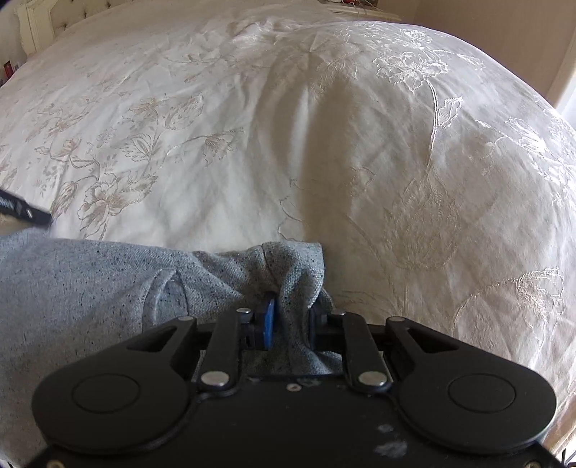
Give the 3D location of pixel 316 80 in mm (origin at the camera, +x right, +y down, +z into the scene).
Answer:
(23, -159, 231)

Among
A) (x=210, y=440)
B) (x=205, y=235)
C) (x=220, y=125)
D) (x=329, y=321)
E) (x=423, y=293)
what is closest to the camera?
(x=210, y=440)

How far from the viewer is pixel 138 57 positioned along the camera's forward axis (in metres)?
0.439

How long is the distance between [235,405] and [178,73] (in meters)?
0.474

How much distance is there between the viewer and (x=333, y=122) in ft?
0.667

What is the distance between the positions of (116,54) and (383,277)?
0.809 m

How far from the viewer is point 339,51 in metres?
0.238

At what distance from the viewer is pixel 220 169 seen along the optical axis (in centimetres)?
22.6

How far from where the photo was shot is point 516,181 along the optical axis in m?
0.137

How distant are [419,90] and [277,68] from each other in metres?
0.178

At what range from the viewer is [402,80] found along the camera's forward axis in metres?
0.196

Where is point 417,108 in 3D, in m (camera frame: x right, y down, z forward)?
(0.100, -0.106, 0.179)

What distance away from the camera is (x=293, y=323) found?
0.120m

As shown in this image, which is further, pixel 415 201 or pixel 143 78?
pixel 143 78

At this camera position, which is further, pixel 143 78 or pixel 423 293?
pixel 143 78

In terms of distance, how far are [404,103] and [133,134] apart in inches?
11.69

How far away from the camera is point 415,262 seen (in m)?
0.142

